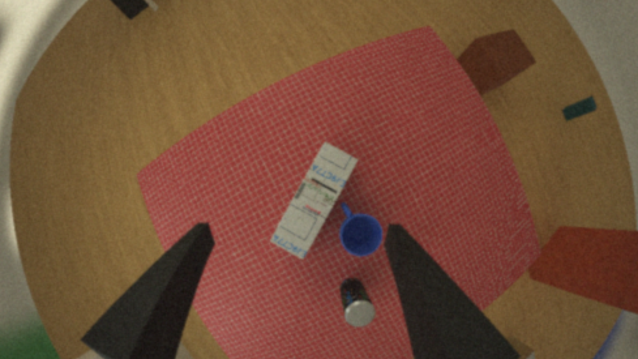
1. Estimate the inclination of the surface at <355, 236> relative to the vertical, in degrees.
89
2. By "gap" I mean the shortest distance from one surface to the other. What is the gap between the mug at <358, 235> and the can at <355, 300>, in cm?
6
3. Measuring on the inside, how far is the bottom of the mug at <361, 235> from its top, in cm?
6
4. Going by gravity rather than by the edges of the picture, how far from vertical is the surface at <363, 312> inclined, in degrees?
89
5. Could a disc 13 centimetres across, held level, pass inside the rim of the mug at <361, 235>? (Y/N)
N
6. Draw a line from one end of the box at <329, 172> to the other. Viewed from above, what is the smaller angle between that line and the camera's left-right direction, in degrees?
61
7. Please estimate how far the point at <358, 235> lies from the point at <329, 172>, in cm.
16
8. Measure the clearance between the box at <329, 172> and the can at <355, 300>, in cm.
10
